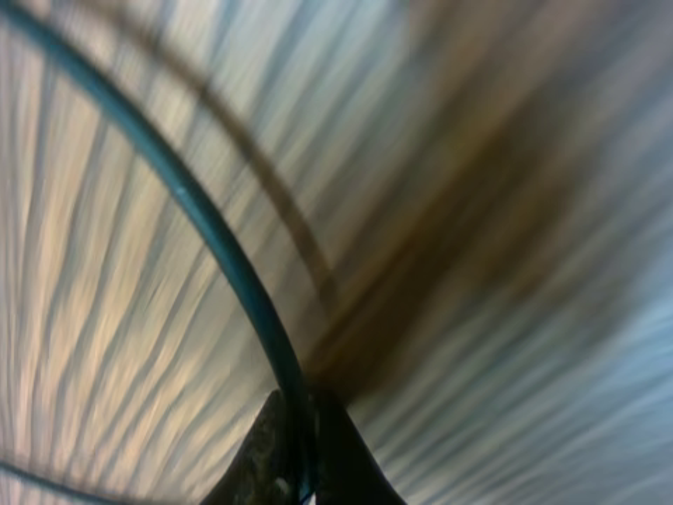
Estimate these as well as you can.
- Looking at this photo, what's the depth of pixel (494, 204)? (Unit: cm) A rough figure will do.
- approx. 6 centimetres
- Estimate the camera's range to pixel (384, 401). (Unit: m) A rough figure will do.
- approx. 0.09 metres
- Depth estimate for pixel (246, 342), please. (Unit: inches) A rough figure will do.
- approx. 4 inches
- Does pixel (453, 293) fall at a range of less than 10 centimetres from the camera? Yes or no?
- yes
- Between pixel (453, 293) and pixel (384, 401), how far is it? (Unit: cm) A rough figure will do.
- approx. 3 centimetres
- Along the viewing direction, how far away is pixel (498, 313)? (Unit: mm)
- approx. 73 millimetres
